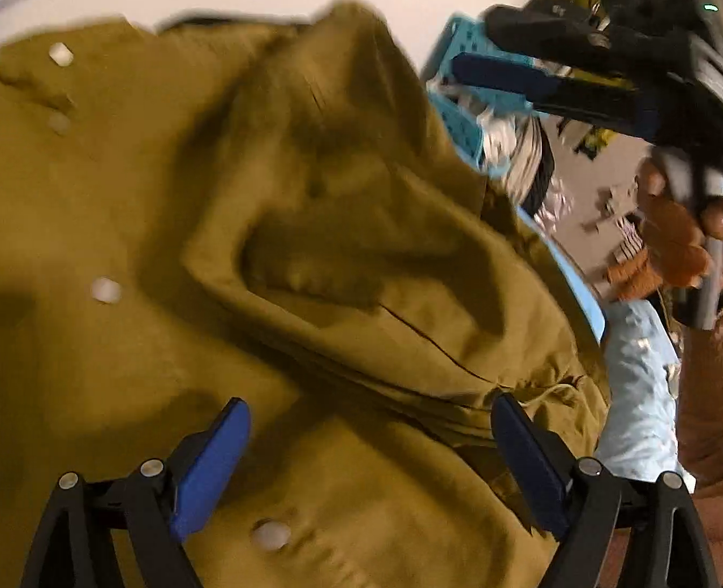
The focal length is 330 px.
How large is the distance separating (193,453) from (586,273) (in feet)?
6.865

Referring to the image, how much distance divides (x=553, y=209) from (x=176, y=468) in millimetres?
1865

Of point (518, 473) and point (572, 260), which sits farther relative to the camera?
point (572, 260)

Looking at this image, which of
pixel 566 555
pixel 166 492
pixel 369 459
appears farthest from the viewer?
pixel 369 459

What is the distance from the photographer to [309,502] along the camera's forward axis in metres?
0.103

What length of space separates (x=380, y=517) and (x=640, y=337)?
0.990 meters

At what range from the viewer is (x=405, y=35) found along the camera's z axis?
20.07 inches

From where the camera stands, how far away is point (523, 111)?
0.594m

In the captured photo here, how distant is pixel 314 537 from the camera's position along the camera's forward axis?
9.4 cm

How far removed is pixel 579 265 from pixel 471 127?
1.443m

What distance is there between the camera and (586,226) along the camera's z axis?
147.0 cm

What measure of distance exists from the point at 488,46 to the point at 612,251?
1.462 m

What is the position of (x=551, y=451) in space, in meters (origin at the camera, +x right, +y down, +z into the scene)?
(0.053, 0.043, 0.073)

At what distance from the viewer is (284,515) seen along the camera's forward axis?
0.318ft

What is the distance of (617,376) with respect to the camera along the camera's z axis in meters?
0.703

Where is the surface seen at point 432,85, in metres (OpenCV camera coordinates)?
(0.169, -0.510, 0.676)

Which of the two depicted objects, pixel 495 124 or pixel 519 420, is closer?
pixel 519 420

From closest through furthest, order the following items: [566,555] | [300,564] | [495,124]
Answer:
1. [566,555]
2. [300,564]
3. [495,124]

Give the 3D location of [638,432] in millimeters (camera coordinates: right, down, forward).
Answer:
(704, 343, 559)

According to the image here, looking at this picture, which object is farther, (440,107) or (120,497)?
(440,107)

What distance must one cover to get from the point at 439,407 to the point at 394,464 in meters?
0.030

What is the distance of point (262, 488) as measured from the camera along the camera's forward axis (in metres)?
0.102

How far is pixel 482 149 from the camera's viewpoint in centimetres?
67.6
